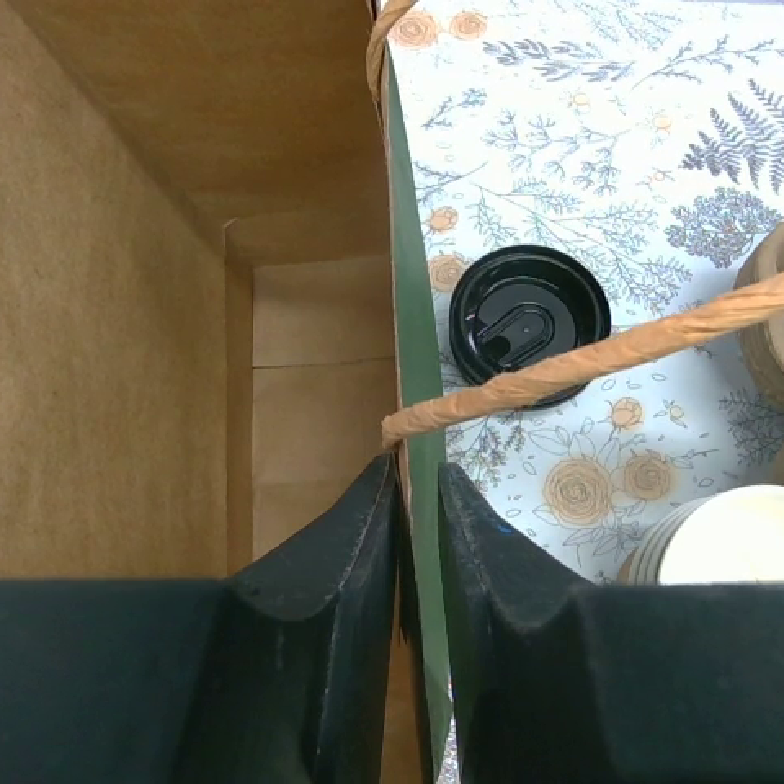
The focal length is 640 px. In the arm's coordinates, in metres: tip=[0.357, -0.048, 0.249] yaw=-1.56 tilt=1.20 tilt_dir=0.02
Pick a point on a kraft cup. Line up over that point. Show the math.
Kraft cup: at (760, 531)
Going straight down, the gripper lands at: (417, 475)
Error right in the picture ≈ 0.125 m
Error up in the picture ≈ -0.002 m
Picture right, in the arm's axes = (cos(yaw), sin(yaw)) = (cos(-1.56), sin(-1.56)) = (0.011, -1.000)
Picture up, in the arm's axes = (-sin(yaw), cos(yaw)) = (1.000, 0.011)
Move = error right * picture right + error up * picture up = 0.125 * (0.011, -1.000) + (-0.002) * (1.000, 0.011) = (-0.001, -0.125) m
Target = tip + move = (0.357, -0.048) + (-0.001, -0.125) = (0.356, -0.173) m
Length of the move = sqrt((-0.001)^2 + (-0.125)^2) = 0.125 m
Lined up before the move (within 0.02 m)? 0.125 >= 0.02, so no
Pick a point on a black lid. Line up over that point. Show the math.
Black lid: at (528, 302)
Going straight down, the gripper lands at: (417, 475)
Error right in the picture ≈ 0.054 m
Error up in the picture ≈ 0.138 m
Picture right, in the arm's axes = (cos(yaw), sin(yaw)) = (cos(-1.56), sin(-1.56)) = (0.011, -1.000)
Picture up, in the arm's axes = (-sin(yaw), cos(yaw)) = (1.000, 0.011)
Move = error right * picture right + error up * picture up = 0.054 * (0.011, -1.000) + 0.138 * (1.000, 0.011) = (0.139, -0.052) m
Target = tip + move = (0.357, -0.048) + (0.139, -0.052) = (0.496, -0.100) m
Length of the move = sqrt(0.139^2 + (-0.052)^2) = 0.148 m
Lined up before the move (within 0.02 m)? 0.148 >= 0.02, so no
